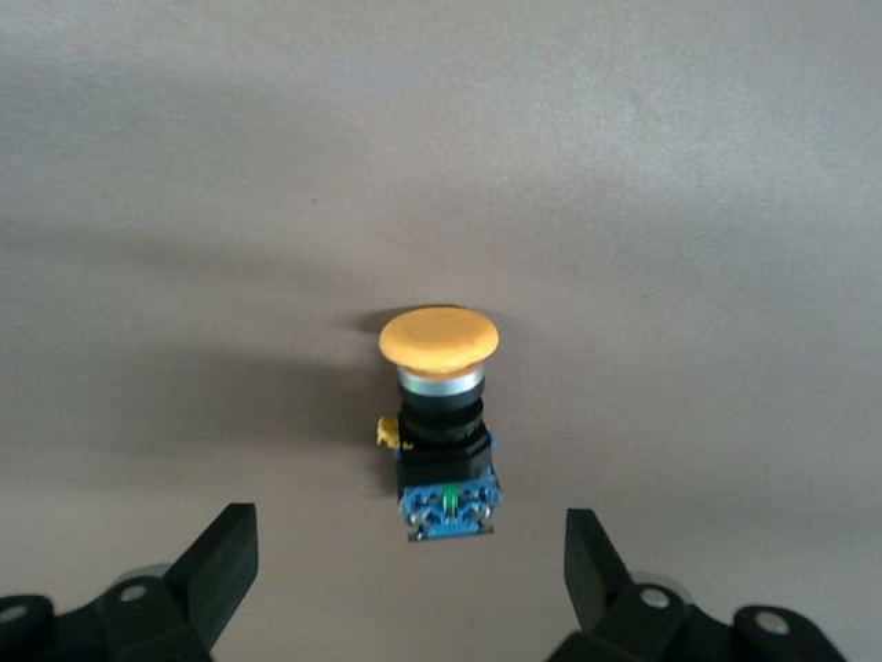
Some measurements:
1. In the wrist cam, what up/down offset separates the end effector's pointing axis from the button at pixel (438, 429)? Roughly is fine.
up 3 centimeters
2. Would moving the gripper 2.8 centimeters in its pointing direction leave it still before the button at pixel (438, 429)? Reply YES or NO.
NO
